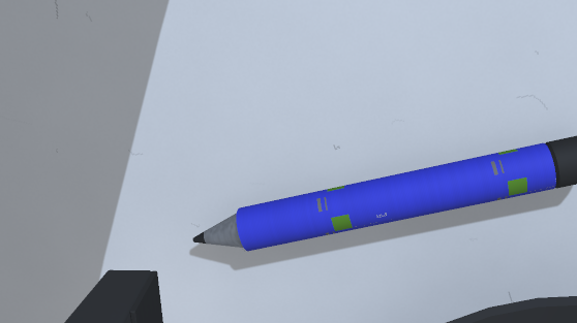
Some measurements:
Need to align with the marker: what's my horizontal and vertical correction? A rough figure will do.
Answer:
right 13 mm; up 6 mm
How far in front of the end effector tip, along its axis, is the marker? A rough figure will do.
Answer:
50 mm
In this image, is the point at 192,155 less than 50 mm from the tips of the fingers?
Answer:
no
